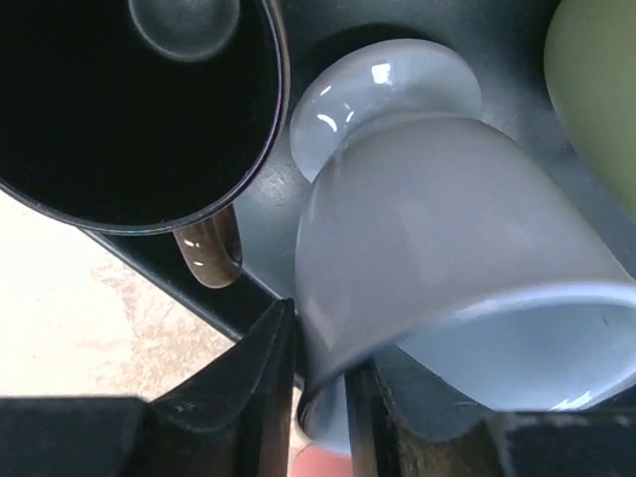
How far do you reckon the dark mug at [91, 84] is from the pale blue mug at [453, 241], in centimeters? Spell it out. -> Ten centimetres
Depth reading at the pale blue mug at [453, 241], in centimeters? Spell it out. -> Eleven centimetres
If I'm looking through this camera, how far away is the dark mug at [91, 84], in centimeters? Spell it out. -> Fourteen centimetres
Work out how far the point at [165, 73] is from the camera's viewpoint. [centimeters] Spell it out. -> Sixteen centimetres
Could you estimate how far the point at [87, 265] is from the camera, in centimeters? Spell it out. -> Twenty-two centimetres
